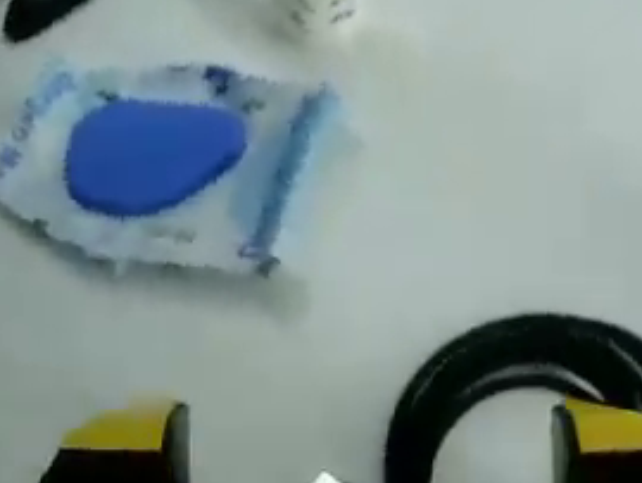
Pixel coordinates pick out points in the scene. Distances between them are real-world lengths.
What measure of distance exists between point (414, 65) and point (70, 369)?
233mm

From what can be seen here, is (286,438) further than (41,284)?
No

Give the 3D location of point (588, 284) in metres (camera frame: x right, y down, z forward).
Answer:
(0.105, 0.019, 0.180)

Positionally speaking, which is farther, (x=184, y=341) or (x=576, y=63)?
(x=576, y=63)

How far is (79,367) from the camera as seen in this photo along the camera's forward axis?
0.19 metres

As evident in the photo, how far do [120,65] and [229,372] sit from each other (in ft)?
0.77

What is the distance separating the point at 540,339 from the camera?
16.4 cm

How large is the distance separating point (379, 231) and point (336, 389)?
69 millimetres

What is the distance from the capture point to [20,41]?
367 mm

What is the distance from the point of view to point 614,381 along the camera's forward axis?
0.489 ft

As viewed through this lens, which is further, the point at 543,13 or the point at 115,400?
the point at 543,13

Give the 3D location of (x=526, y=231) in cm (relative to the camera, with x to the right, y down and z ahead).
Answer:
(8.5, -0.3, 19.8)

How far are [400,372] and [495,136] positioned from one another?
12.4cm

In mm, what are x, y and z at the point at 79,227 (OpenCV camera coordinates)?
(-114, -4, 220)

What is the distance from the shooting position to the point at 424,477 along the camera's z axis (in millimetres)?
145

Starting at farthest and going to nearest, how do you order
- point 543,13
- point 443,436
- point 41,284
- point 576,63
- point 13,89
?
point 13,89
point 543,13
point 576,63
point 41,284
point 443,436

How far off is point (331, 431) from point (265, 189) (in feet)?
0.34

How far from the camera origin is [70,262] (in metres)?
0.22

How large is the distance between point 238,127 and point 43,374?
14.8 cm

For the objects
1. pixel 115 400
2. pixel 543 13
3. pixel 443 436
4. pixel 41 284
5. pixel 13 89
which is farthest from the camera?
pixel 13 89

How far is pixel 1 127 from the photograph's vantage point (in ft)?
0.97

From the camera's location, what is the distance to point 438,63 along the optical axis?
265 millimetres

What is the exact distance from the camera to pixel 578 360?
6.19 inches
